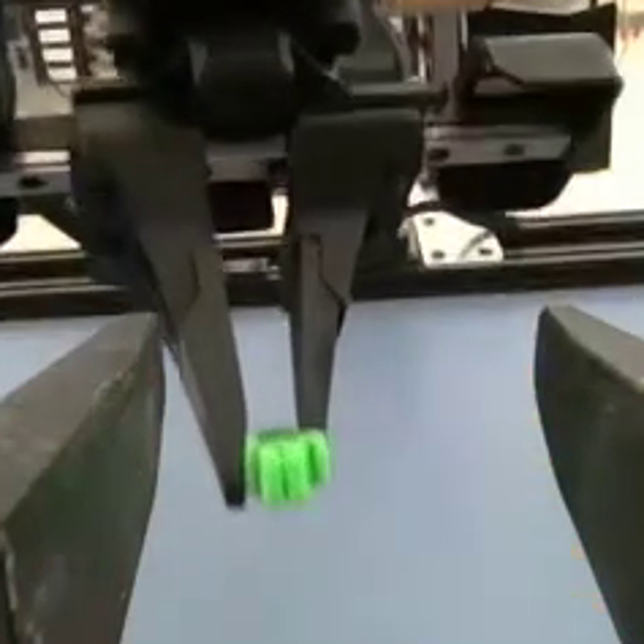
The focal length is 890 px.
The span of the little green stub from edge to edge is 0.016 meters.
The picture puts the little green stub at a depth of 0.169 meters.
